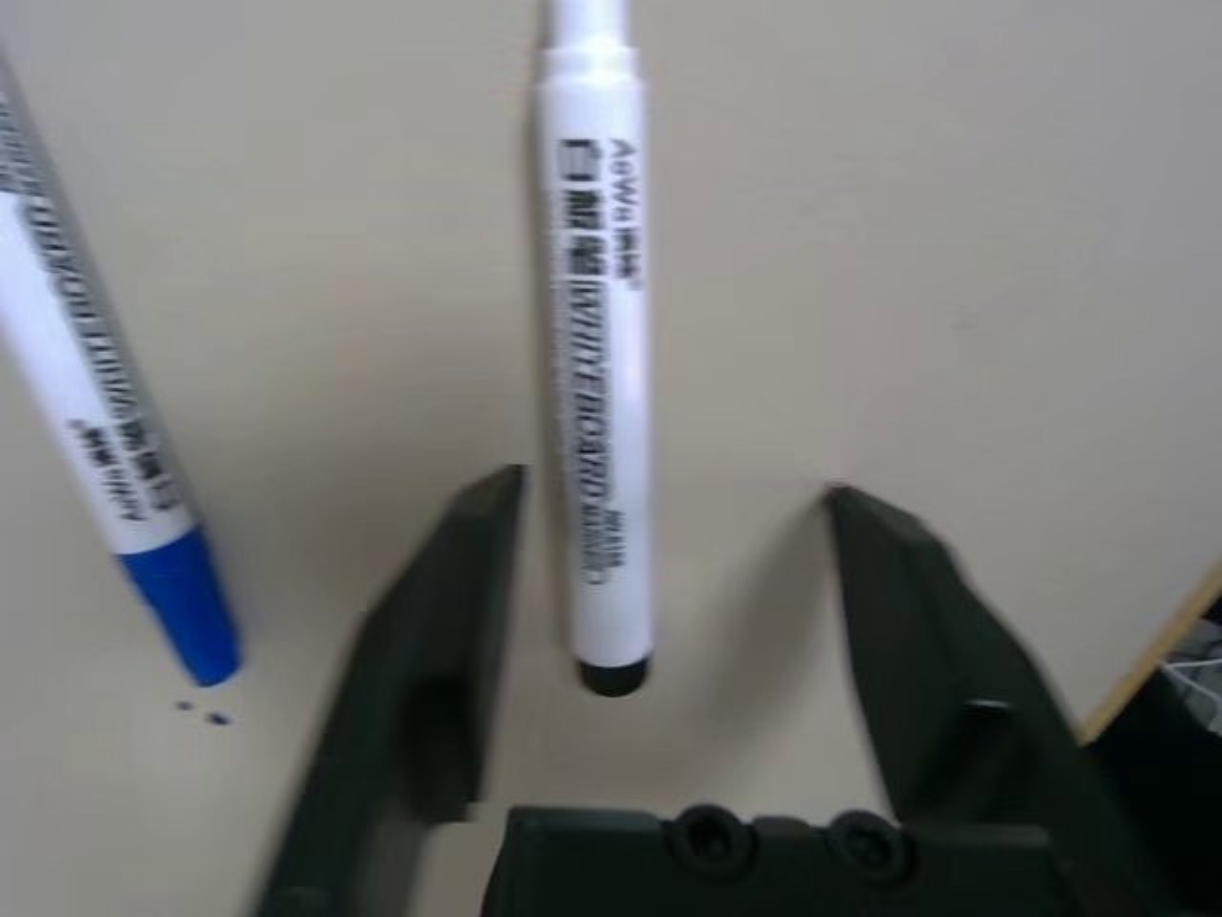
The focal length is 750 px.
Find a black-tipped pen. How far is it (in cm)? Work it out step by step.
Pixel: (598, 383)
Edges: (550, 349), (648, 347)
Size in pixels = √((648 − 550)² + (349 − 347)²) = 98 px
True size ≈ 1.5 cm
Distance from the camera = focal length × true size / size in pixels = 750 × 1.5 / 98 = 11.5 cm
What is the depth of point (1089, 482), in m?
0.13
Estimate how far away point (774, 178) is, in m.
0.11
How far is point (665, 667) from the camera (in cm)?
15.3
